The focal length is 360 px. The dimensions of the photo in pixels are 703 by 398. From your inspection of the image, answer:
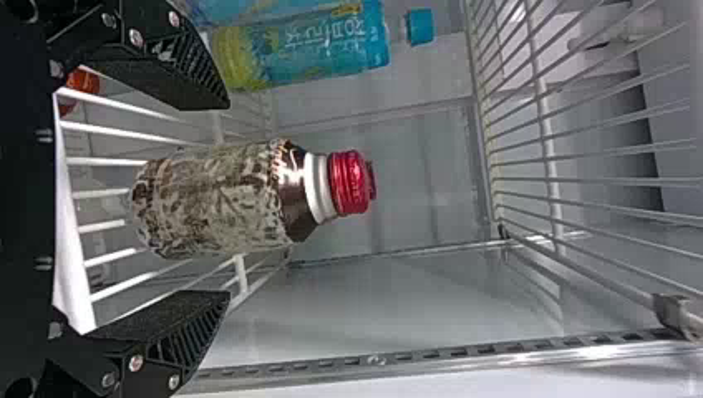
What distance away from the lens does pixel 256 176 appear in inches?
7.58

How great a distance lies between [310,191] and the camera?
0.658 feet

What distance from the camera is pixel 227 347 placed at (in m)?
0.239

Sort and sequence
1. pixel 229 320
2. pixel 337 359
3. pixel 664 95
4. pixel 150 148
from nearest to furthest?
1. pixel 337 359
2. pixel 229 320
3. pixel 664 95
4. pixel 150 148

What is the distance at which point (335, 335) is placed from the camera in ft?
0.775

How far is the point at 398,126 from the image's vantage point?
497 millimetres

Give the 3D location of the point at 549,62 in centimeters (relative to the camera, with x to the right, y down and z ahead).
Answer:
(24.2, -17.1, 45.1)

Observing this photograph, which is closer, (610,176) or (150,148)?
(610,176)

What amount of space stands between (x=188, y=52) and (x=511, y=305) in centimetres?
24.4

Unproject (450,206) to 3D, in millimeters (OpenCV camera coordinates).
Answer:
(128, 13, 498)

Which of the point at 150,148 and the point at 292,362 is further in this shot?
the point at 150,148

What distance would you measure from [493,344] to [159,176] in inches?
8.06

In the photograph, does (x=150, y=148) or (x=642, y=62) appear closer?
(x=642, y=62)

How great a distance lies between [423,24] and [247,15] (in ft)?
0.562

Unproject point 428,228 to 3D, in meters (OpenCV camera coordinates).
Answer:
(0.100, 0.043, 0.504)

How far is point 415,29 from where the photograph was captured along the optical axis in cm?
32.8

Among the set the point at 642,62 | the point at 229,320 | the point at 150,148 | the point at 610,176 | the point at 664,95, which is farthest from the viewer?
the point at 150,148

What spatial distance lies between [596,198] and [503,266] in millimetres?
219

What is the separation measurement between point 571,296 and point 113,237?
1.868ft

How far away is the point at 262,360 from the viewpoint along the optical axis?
8.36 inches

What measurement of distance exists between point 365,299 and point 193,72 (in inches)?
8.84

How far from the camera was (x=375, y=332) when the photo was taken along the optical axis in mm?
234

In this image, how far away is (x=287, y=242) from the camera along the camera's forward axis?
210mm
